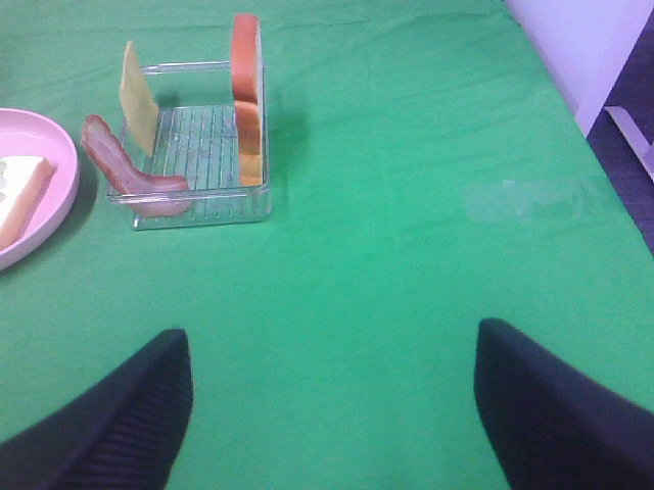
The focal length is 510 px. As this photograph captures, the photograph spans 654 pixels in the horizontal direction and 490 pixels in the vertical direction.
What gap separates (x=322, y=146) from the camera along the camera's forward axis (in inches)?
20.79

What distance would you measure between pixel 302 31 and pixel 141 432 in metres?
0.648

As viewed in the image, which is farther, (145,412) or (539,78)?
(539,78)

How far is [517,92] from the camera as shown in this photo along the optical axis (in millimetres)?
588

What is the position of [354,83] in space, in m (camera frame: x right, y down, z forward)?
(0.031, -0.168, 0.599)

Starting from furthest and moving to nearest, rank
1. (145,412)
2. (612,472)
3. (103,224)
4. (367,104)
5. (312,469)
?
1. (367,104)
2. (103,224)
3. (312,469)
4. (145,412)
5. (612,472)

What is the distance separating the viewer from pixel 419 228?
45.9 cm

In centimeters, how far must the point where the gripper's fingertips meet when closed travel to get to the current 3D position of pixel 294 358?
26.8

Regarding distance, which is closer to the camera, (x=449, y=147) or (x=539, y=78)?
(x=449, y=147)

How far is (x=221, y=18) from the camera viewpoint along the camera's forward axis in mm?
688

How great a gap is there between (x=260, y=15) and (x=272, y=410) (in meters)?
0.535

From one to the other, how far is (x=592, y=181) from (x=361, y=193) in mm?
224

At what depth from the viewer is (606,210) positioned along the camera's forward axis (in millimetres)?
473

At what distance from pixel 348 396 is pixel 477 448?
0.297ft

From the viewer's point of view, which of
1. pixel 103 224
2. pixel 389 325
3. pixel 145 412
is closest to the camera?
pixel 145 412

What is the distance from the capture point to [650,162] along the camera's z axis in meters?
1.254

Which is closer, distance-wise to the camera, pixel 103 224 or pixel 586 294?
pixel 586 294

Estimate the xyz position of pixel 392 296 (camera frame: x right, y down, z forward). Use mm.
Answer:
(53, 57, 413)

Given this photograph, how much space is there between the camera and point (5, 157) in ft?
1.565

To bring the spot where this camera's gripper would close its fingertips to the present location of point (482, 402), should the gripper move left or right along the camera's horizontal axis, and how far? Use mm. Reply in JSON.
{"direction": "right", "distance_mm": 35}

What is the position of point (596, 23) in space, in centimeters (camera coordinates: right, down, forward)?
(31.9, -24.1, 61.2)

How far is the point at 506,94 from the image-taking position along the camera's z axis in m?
0.587

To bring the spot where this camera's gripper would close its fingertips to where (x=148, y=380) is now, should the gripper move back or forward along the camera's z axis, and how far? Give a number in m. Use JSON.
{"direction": "back", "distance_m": 0.027}

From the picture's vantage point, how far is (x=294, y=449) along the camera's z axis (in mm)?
338

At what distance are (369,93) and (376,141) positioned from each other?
0.269 ft

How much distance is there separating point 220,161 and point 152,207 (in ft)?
0.297

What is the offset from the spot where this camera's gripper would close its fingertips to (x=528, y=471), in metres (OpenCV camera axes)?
(0.037, 0.014, -0.025)
